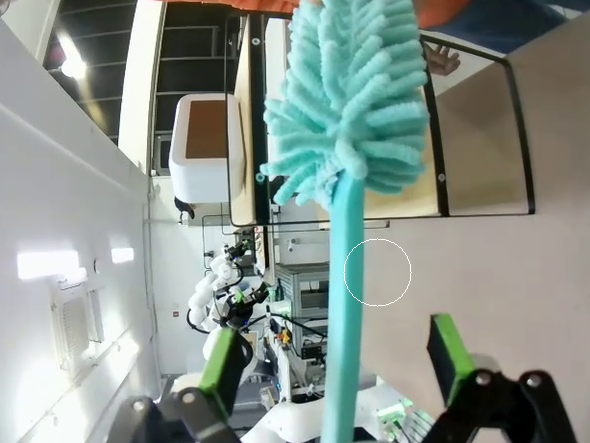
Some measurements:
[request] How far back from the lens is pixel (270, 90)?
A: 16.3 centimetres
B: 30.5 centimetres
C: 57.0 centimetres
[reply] B
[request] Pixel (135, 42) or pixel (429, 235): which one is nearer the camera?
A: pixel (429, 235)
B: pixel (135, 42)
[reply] A
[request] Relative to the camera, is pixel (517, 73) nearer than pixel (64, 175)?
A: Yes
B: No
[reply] A
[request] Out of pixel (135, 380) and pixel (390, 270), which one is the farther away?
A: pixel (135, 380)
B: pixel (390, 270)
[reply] A
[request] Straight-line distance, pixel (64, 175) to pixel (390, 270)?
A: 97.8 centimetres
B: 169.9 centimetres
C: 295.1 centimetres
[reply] C
